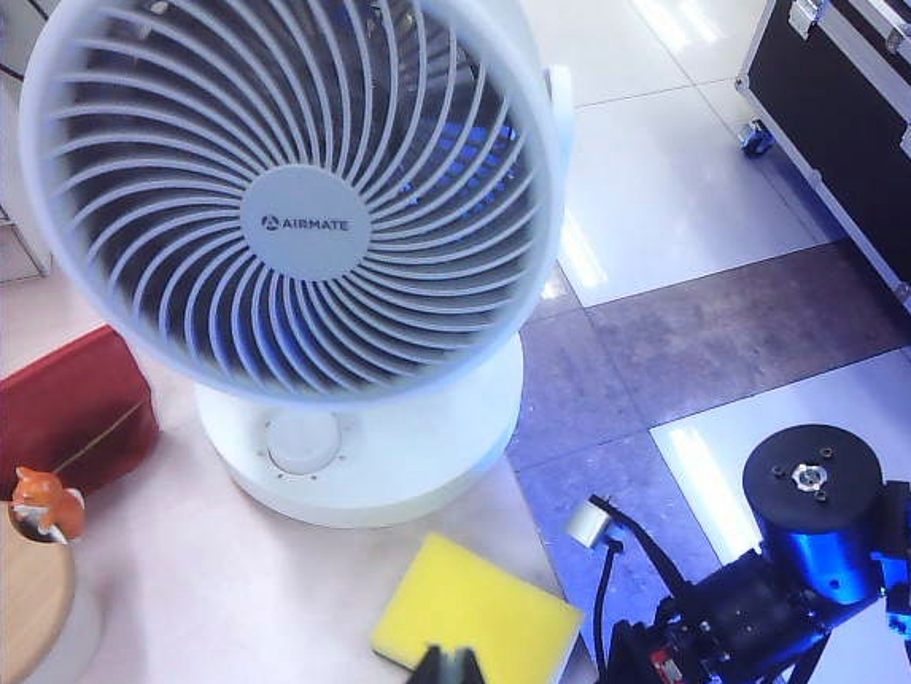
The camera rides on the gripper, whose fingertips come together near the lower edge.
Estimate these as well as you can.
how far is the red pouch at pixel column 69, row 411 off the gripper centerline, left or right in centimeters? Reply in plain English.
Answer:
It comes to 24.9 cm to the left.
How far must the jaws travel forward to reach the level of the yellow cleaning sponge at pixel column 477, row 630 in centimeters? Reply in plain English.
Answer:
21.1 cm more.
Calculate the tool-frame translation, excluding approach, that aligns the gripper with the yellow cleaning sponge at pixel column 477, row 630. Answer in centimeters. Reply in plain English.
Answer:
It's 1.6 cm to the left and 23.5 cm down in the gripper's frame.
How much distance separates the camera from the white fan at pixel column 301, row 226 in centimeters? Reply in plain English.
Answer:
26.4 cm.
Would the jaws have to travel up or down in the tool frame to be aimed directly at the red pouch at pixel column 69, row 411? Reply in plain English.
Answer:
For pointing at the red pouch at pixel column 69, row 411, the required vertical shift in the gripper's own frame is down.
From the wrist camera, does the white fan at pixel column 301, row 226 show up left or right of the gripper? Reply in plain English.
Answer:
The answer is left.
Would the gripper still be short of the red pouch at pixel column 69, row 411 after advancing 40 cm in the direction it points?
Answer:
nope
